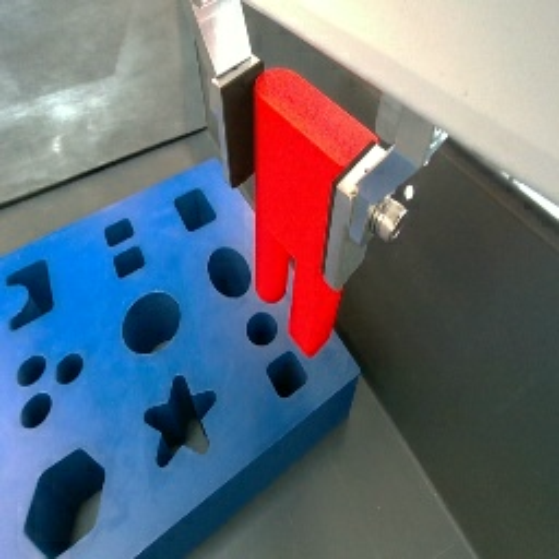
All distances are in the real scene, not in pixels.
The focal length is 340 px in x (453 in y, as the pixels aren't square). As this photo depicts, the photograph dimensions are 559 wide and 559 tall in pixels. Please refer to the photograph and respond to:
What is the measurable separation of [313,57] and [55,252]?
0.25m

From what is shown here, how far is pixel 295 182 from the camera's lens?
131 millimetres

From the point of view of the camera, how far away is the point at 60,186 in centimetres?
42.0

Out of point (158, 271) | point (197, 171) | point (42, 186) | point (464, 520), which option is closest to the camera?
point (464, 520)

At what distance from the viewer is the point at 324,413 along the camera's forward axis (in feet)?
0.76

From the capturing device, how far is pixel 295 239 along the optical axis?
0.482 feet

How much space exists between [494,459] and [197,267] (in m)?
0.23

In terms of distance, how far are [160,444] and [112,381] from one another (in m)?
0.05

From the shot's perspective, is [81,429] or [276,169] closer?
[276,169]

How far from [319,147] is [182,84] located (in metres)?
0.42

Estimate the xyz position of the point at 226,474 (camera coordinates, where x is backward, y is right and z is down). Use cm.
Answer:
(-19.8, -2.7, 8.6)

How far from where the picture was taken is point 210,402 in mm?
232

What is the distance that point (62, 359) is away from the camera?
0.24m

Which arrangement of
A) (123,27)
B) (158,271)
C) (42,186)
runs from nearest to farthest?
(158,271) < (42,186) < (123,27)

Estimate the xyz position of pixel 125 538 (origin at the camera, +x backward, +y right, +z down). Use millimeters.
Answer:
(-182, -80, 105)

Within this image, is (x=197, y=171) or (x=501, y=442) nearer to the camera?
(x=501, y=442)

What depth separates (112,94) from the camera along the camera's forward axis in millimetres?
439

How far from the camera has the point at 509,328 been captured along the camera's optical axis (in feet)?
0.61

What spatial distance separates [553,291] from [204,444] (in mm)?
228

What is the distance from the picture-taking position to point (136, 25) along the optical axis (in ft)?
1.48

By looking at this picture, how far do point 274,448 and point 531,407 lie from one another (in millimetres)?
144

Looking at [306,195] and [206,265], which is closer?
[306,195]

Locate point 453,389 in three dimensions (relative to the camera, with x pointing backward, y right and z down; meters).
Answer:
(-0.218, 0.116, 0.053)
